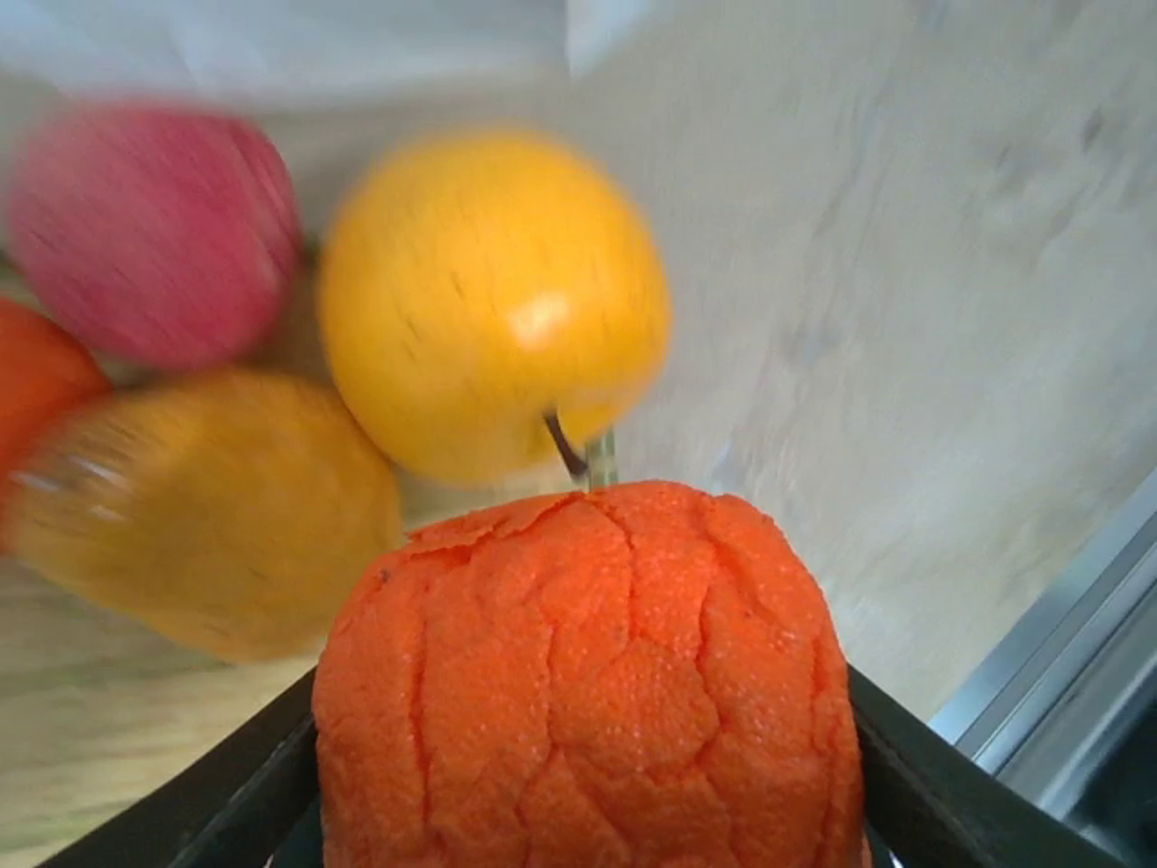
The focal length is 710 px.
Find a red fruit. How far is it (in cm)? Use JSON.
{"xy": [154, 230], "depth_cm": 13.6}
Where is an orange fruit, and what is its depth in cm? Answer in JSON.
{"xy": [575, 679], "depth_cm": 6.9}
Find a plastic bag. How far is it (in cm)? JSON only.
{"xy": [219, 53], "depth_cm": 21.5}
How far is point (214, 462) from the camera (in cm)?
12.8
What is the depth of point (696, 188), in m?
0.24
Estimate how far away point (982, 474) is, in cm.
25.1
